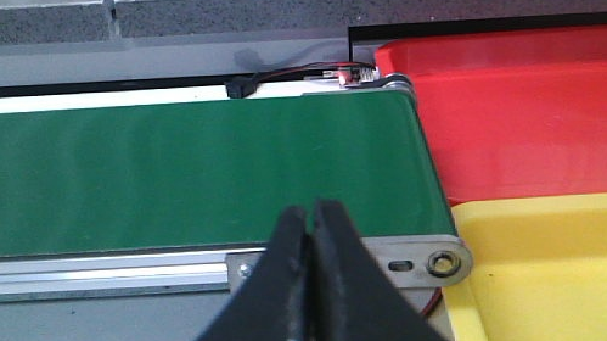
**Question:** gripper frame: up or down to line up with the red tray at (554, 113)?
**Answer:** down

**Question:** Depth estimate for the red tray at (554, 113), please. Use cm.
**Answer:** 49.4 cm

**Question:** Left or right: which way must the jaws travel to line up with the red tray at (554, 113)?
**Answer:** right

